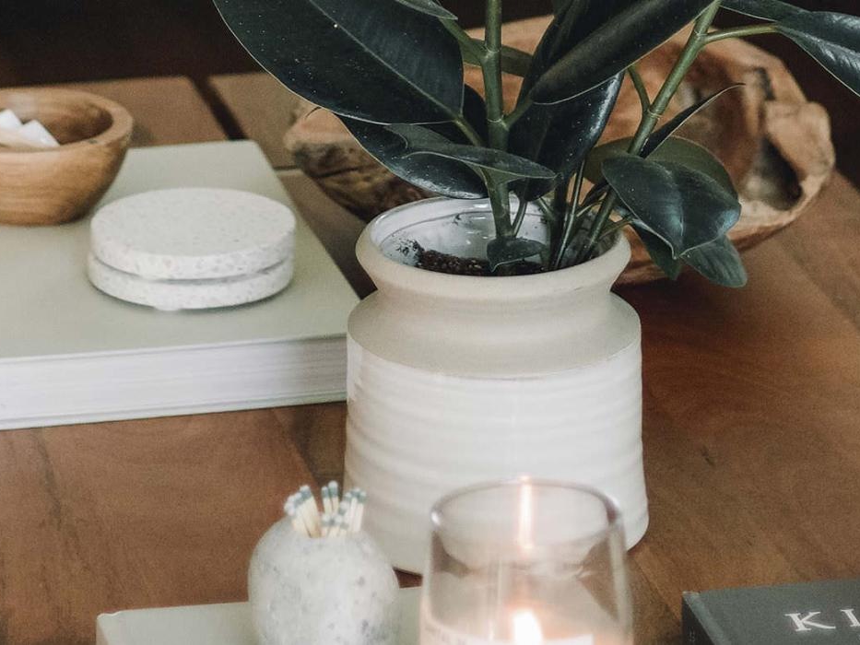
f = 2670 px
How far off is the carved wooden bowl at pixel 727,126 from whoever took this picture? 1.55 meters
How far off is the white speckled coaster at pixel 190,287 from whoever took this picture? 1.38 meters
How far off is the white hardcover book at pixel 68,330 from whoever took this picture? 1.35 meters
How far off is the ribbed ceramic pot from whoever took this picture? 1.16 meters
How far off is the spot at pixel 217,517 from whoever took this picture? 1.26 meters
How far off is the spot at pixel 196,266 from whoever took this picture? 1.37 meters
Not the pixel distance, the real one: how far is the ribbed ceramic pot at pixel 487,377 from the white hardcover book at pixel 68,330? 0.29 meters
